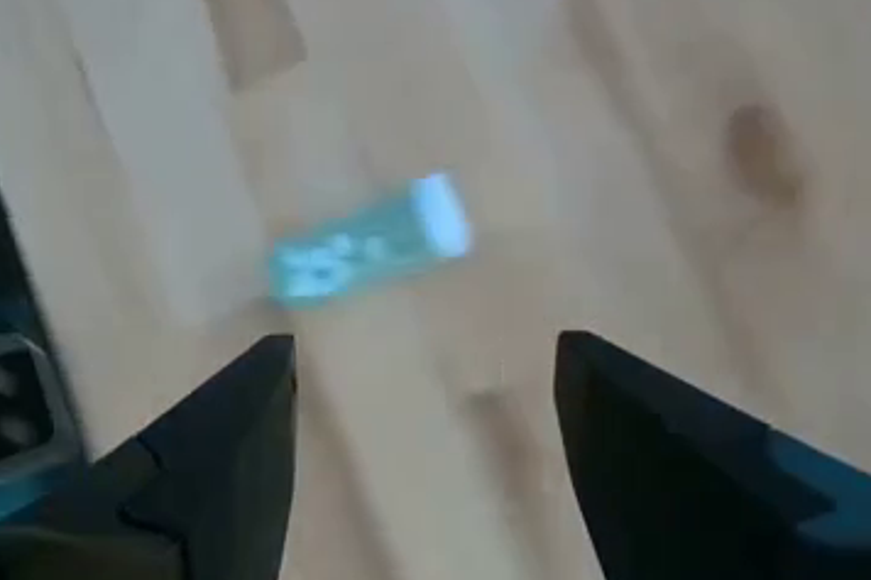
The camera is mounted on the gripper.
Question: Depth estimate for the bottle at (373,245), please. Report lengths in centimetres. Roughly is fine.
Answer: 25 centimetres

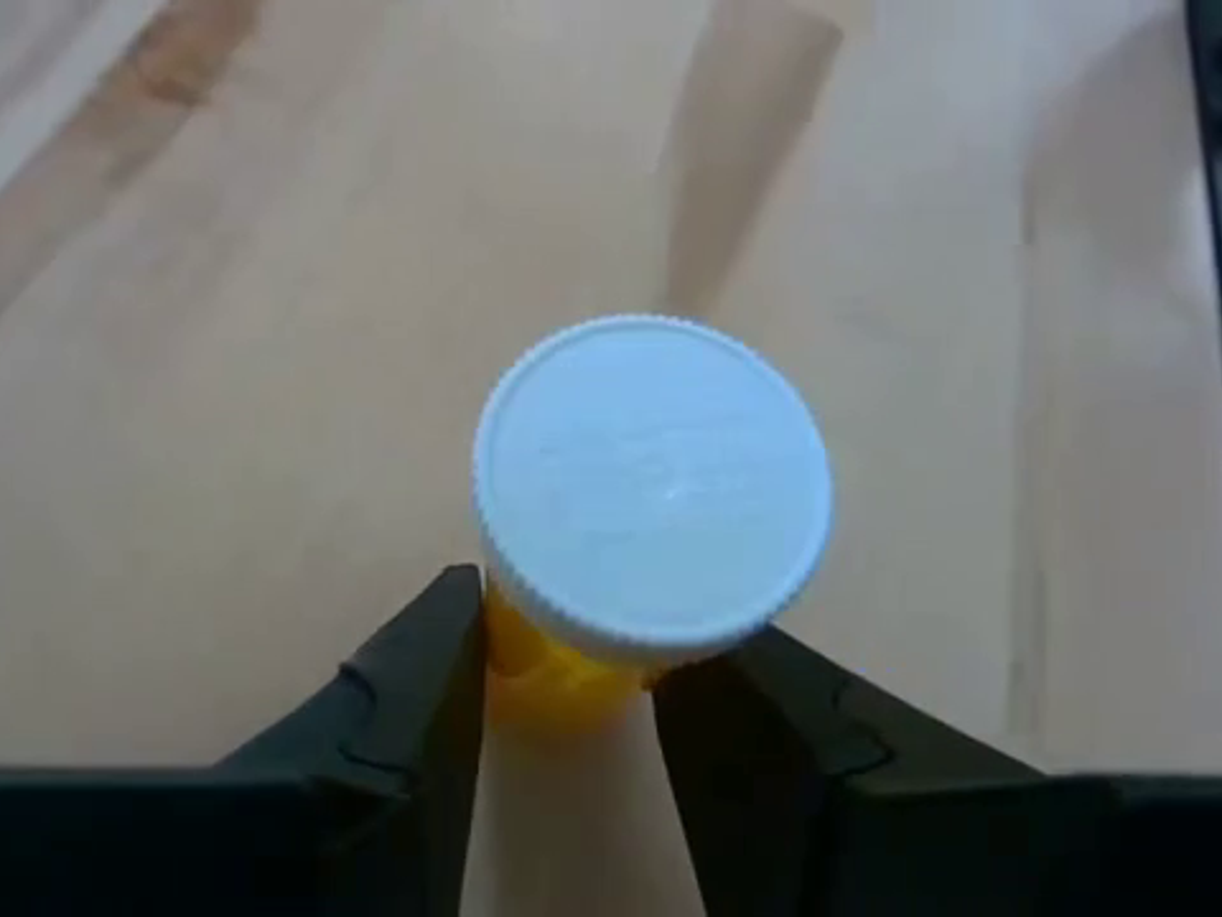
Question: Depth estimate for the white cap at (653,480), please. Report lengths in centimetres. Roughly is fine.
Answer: 7 centimetres

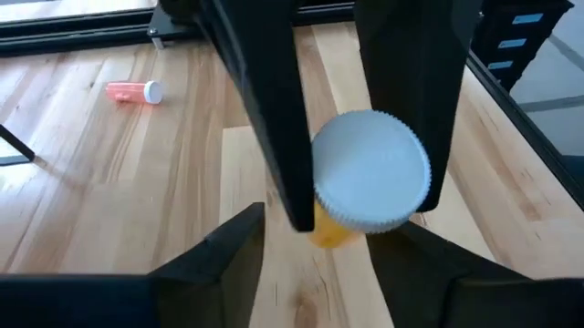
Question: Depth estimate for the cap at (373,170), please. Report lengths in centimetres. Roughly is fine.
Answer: 7 centimetres

